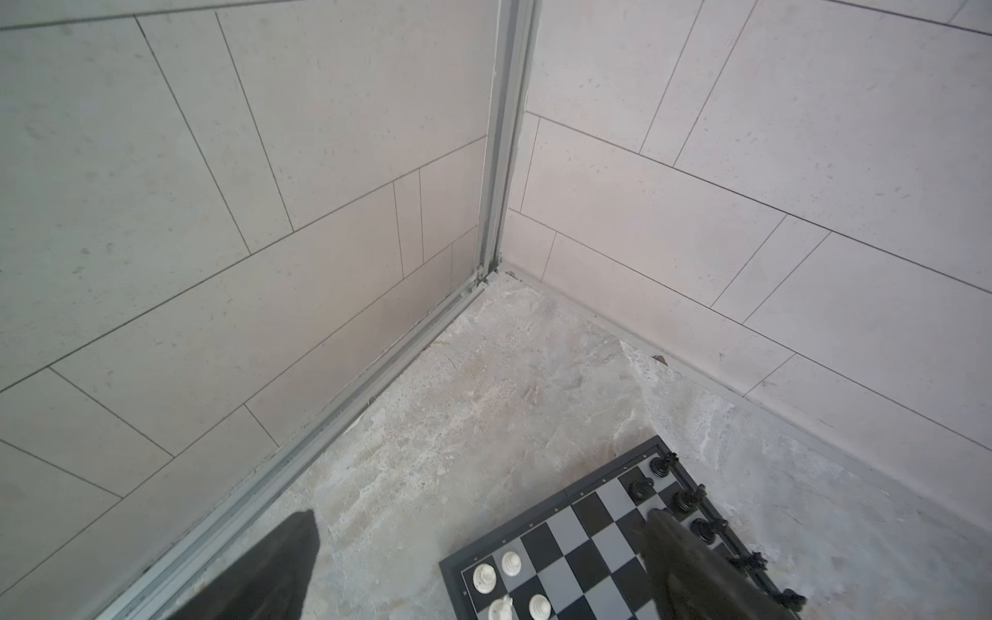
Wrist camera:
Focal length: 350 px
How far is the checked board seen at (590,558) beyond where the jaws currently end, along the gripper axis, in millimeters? 127 mm
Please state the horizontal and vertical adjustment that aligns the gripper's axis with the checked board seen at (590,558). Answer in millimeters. right 103 mm / down 219 mm
